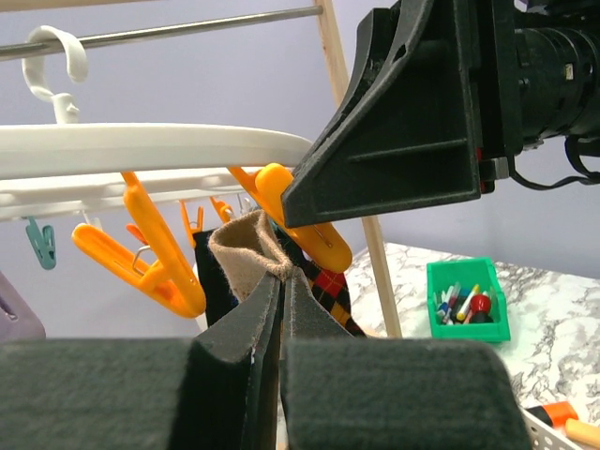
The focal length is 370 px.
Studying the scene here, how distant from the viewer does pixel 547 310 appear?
65.6 centimetres

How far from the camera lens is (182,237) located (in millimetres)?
699

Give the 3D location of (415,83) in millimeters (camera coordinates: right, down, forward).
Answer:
(47, -61, 152)

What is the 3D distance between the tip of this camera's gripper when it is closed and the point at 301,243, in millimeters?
18

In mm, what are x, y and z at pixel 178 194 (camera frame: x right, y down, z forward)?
(-98, -28, 290)

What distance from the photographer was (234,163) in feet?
0.509

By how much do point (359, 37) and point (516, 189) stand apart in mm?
721

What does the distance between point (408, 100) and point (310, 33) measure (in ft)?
2.673

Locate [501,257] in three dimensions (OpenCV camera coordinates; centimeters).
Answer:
(46.9, 6.6, 86.5)

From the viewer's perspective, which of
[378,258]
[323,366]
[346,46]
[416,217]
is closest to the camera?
[323,366]

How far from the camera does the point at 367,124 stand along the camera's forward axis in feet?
0.492

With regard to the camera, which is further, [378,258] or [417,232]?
[417,232]

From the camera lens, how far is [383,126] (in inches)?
5.95

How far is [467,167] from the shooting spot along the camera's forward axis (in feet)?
0.489

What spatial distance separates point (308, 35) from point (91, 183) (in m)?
0.767

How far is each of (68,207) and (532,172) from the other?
0.804m

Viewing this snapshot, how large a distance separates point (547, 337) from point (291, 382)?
71.7cm

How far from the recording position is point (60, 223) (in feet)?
1.941

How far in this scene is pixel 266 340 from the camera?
3.07 inches

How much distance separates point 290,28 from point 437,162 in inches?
31.09

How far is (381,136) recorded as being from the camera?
151 mm

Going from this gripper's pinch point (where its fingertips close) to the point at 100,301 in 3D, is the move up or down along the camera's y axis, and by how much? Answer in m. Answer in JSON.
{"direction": "down", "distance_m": 0.110}

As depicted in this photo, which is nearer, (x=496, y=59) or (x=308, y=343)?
(x=308, y=343)

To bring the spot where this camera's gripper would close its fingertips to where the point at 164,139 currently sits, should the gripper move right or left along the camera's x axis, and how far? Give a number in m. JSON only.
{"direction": "left", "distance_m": 0.045}

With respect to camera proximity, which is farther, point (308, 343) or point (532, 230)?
point (532, 230)

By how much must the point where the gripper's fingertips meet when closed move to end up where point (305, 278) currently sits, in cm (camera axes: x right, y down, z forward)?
(0.7, -0.1, -1.9)

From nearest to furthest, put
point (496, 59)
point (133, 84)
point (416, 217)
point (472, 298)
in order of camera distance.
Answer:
point (496, 59), point (133, 84), point (472, 298), point (416, 217)
